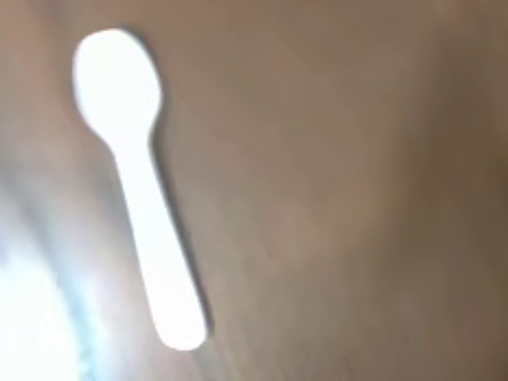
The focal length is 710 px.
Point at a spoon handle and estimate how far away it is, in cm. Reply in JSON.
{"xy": [171, 294], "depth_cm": 35.5}
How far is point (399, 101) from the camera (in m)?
0.367
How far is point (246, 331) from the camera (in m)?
0.360
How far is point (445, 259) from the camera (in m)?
0.367
